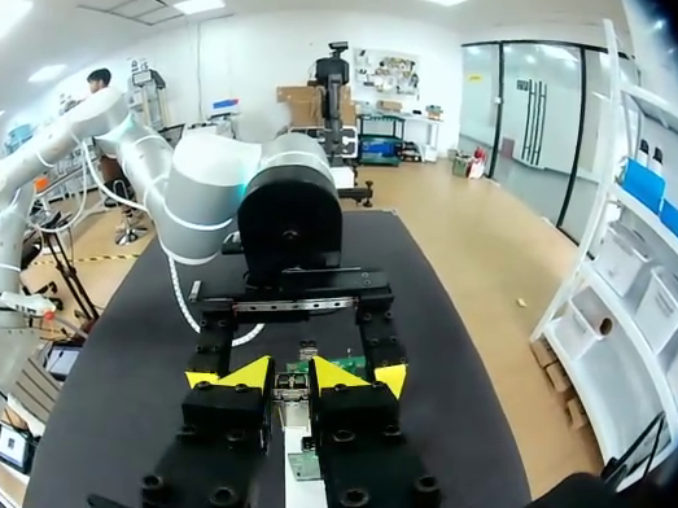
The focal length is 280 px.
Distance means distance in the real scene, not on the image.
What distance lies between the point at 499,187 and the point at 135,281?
13.378 ft

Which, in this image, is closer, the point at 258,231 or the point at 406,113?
the point at 258,231

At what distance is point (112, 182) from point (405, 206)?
2717 mm

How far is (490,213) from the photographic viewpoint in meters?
2.573

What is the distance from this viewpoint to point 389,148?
366.4cm

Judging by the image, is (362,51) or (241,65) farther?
(362,51)

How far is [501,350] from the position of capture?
1200 millimetres

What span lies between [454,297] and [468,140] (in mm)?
3551

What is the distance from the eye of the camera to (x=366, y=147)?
140.94 inches

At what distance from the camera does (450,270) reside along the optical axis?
1.763 meters

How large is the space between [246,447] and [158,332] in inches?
16.75

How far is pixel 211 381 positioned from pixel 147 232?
272.9 cm

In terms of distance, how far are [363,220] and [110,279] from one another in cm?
202.3

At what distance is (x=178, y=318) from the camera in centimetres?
40.7

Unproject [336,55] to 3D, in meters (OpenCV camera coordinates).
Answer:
(0.039, -1.620, 1.804)

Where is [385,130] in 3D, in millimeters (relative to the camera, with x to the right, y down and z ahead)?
(740, -1844, 3778)

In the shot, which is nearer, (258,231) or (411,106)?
(258,231)

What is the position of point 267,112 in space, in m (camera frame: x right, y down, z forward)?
(-0.906, -1.934, 3.260)

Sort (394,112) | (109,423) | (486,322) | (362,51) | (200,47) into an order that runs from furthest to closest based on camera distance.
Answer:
(394,112), (362,51), (200,47), (486,322), (109,423)

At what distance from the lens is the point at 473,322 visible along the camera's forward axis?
4.509 ft

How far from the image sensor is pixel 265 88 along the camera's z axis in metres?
3.074

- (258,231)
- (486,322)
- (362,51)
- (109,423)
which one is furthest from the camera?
(362,51)

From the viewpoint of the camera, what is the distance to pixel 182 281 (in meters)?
0.483
